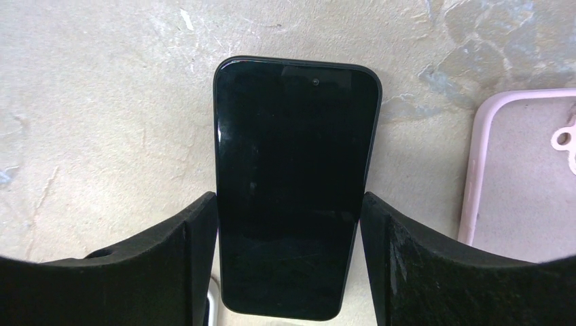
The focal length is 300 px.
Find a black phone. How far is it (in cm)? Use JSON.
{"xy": [297, 108], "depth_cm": 12.8}
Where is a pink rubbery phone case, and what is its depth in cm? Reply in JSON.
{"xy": [519, 219], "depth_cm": 16.4}
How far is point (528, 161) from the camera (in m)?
0.153
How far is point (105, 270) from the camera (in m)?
0.056
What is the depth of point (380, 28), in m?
0.139
